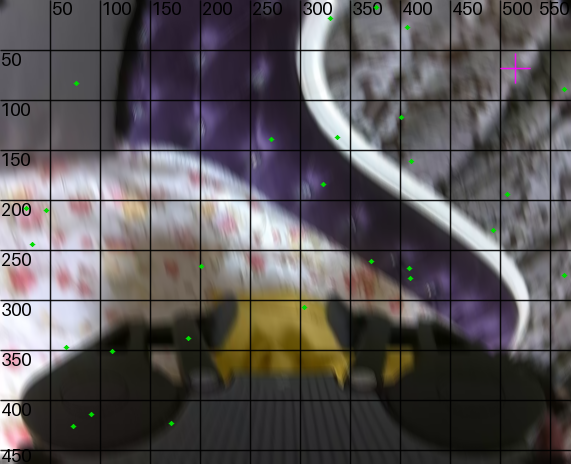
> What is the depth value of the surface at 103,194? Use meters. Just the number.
0.225
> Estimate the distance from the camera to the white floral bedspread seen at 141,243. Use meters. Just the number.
0.214
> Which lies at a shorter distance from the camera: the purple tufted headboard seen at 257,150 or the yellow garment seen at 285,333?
yellow garment
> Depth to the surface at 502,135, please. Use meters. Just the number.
0.344
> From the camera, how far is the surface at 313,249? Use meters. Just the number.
0.350
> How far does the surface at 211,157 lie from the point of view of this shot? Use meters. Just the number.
0.395
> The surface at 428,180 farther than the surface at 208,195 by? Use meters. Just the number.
0.097
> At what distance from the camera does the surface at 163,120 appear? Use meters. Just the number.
0.357
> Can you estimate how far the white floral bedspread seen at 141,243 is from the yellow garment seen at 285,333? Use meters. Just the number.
0.151
